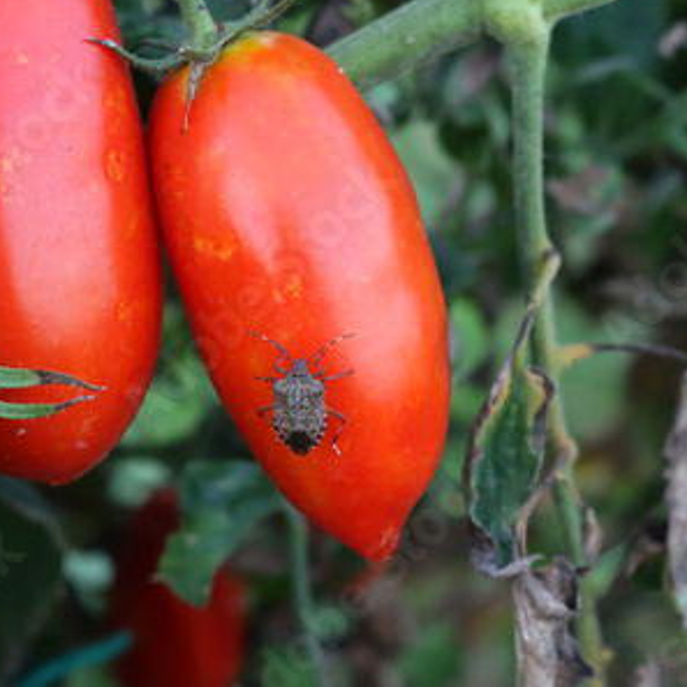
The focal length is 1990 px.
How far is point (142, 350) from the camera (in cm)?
30.4
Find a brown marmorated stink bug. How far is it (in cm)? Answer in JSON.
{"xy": [301, 399], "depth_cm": 28.8}
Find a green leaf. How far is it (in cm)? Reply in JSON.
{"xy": [213, 523], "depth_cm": 39.8}
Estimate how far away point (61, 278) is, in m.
0.292
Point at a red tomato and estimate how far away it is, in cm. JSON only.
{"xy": [306, 274], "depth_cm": 29.4}
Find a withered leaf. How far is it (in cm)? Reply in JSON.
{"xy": [683, 519], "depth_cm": 35.4}
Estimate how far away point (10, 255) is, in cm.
29.0
